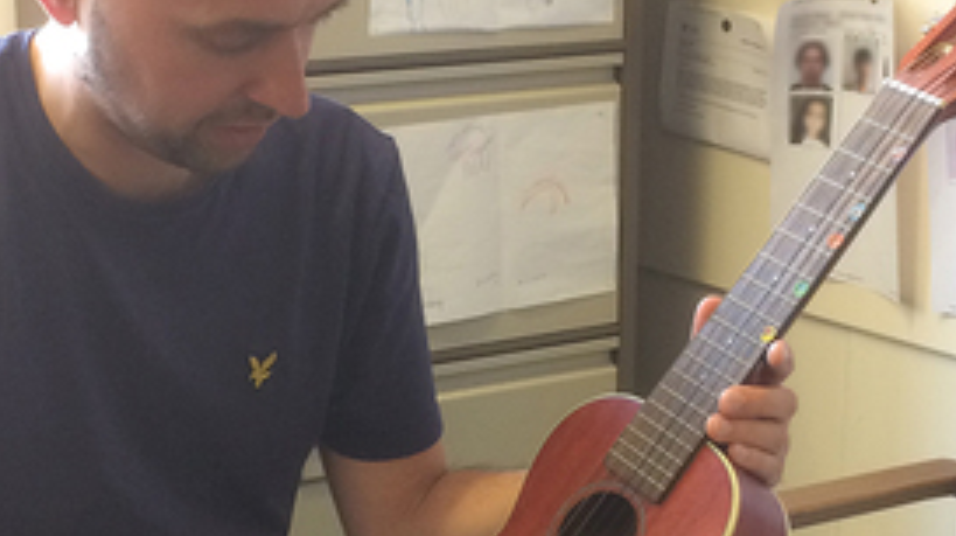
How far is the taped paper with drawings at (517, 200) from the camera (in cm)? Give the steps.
Edges: (415, 227), (618, 187)
Real size ≈ 23.9 cm
Size in pixels = √((618 − 415)² + (227 − 187)²) = 207 px
Focal length ≈ 1910 px
Depth = focal length × real size ÷ size in pixels = 1910 × 23.9 ÷ 207 = 220.5 cm
